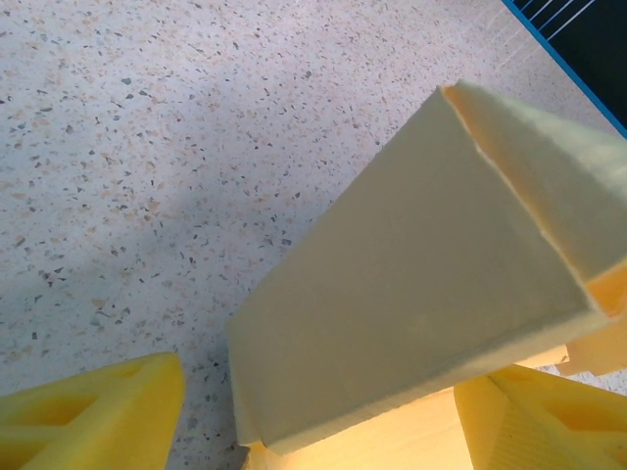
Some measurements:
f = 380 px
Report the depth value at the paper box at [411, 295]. 6.7 centimeters.
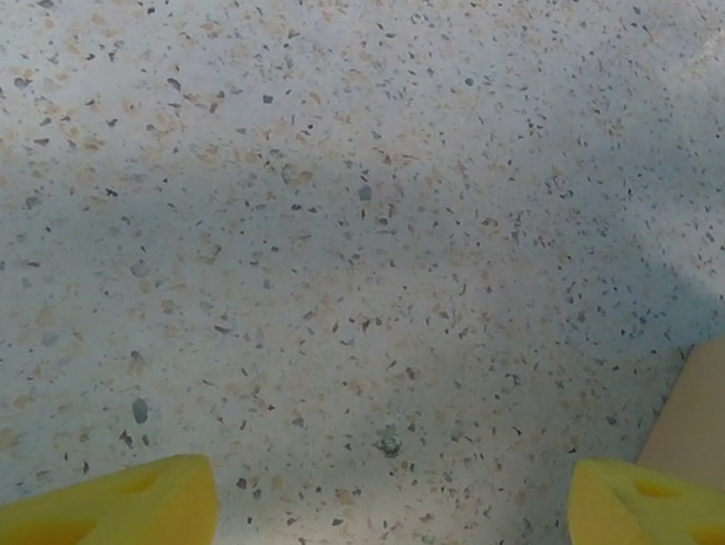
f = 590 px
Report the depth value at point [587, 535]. 8.4 centimeters.
